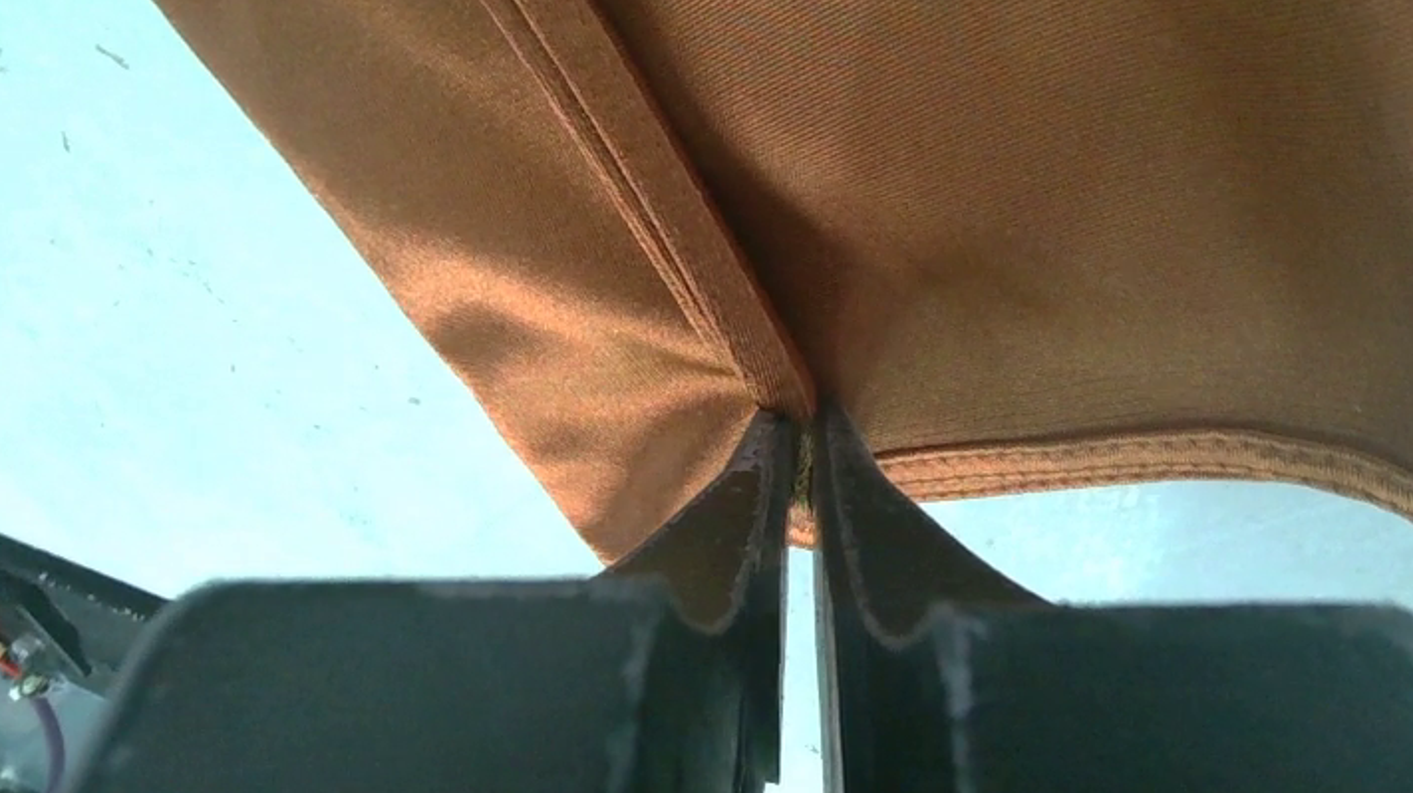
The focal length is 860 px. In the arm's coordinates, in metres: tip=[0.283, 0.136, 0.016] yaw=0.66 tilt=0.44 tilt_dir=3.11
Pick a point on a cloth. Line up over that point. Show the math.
Cloth: pixel (998, 165)
Spot straight below the gripper: (809, 407)
Gap right in the picture ≈ 0.028 m
Gap up in the picture ≈ 0.052 m
Picture right, in the arm's axes = (cos(yaw), sin(yaw)) = (cos(0.66), sin(0.66)) = (0.790, 0.613)
Picture up, in the arm's axes = (-sin(yaw), cos(yaw)) = (-0.613, 0.790)
Move = gap right · picture right + gap up · picture up = 0.028 · (0.790, 0.613) + 0.052 · (-0.613, 0.790) = (-0.010, 0.058) m
Goal = tip + move = (0.283, 0.136) + (-0.010, 0.058) = (0.273, 0.194) m
Length of the move = √((-0.010)² + 0.058²) = 0.059 m
Lined up before the move (within 0.02 m)? 0.059 ≥ 0.02, so no
